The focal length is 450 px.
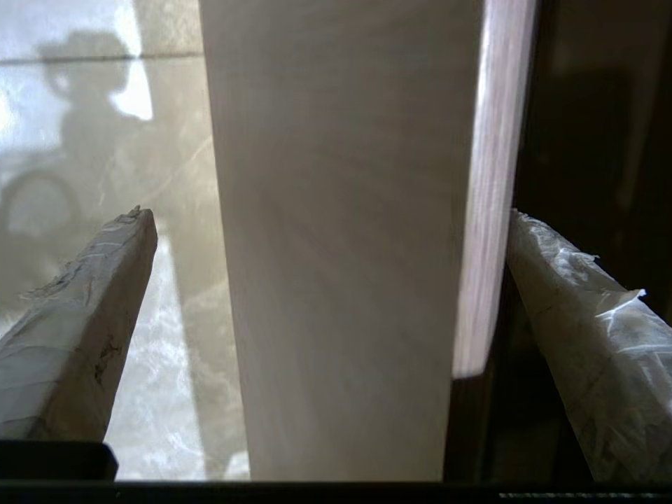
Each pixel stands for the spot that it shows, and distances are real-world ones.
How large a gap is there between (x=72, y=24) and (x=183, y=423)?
49.8 centimetres

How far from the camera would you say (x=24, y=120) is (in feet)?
1.39

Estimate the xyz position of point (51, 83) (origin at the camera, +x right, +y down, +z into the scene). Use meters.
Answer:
(-0.283, -0.168, 0.423)

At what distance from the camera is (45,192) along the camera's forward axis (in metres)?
0.45

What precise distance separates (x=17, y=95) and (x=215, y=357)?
377mm

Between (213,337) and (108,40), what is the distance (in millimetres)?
364

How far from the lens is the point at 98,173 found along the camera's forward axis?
466 millimetres

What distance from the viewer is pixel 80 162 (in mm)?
455

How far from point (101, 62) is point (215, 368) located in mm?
392

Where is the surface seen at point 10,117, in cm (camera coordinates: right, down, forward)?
(-32.3, -13.3, 41.8)

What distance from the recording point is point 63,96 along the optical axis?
0.43 meters

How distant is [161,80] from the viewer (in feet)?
1.52

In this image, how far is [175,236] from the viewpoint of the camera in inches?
20.51

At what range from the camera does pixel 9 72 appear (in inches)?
16.01

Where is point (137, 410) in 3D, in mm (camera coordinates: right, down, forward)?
(-263, 209, 572)

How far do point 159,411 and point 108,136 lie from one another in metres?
0.36

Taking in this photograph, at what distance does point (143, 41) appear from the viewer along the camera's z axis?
44.4cm
